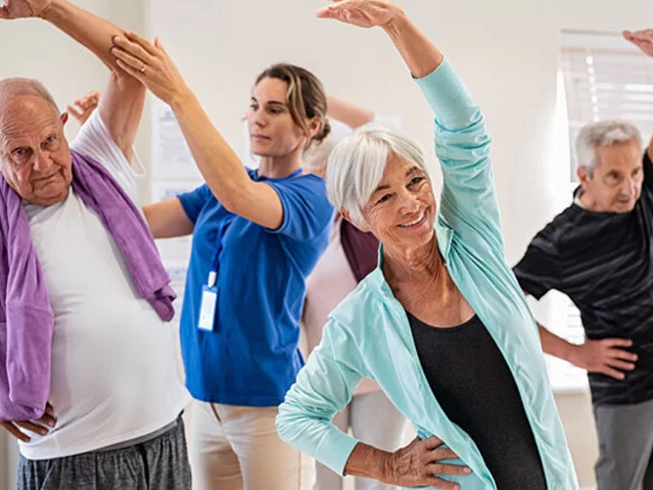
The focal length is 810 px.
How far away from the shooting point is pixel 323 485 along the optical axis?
294 cm

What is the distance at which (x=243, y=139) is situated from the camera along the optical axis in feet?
11.8

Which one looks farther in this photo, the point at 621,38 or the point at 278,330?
the point at 621,38

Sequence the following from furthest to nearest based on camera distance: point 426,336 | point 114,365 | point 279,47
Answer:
point 279,47 > point 114,365 > point 426,336

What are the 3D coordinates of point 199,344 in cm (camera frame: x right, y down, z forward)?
(-36, 28, 231)

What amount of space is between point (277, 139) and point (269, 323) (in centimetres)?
54

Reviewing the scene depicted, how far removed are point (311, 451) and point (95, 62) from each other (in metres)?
2.47

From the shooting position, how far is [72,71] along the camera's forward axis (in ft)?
11.6

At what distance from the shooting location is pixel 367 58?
373 centimetres

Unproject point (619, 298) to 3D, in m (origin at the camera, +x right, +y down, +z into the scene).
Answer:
(1.05, 0.19, 2.94)

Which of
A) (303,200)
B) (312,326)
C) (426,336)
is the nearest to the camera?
(426,336)

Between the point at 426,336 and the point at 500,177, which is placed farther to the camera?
the point at 500,177

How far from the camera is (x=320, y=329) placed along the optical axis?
9.76 ft

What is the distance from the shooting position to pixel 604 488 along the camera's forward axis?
3002 millimetres

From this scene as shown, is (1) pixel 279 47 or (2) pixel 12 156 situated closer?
(2) pixel 12 156

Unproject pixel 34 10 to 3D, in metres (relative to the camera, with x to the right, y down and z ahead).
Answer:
(-0.65, -0.52, 1.79)

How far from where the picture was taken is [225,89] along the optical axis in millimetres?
3568

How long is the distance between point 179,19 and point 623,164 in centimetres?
191

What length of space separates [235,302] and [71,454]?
2.01 ft

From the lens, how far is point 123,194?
2.02m

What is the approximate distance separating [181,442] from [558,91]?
108 inches

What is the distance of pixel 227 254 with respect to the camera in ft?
7.50

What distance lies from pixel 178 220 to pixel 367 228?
3.40 ft
